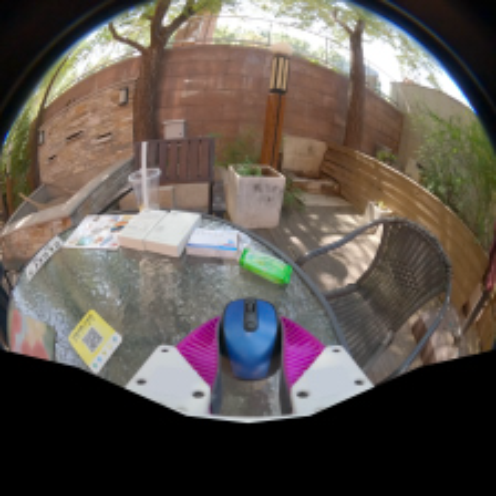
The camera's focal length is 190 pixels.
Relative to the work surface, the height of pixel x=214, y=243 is 0.018 meters.
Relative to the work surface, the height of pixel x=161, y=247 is 0.016 meters.
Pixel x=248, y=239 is 0.000 meters above the work surface.
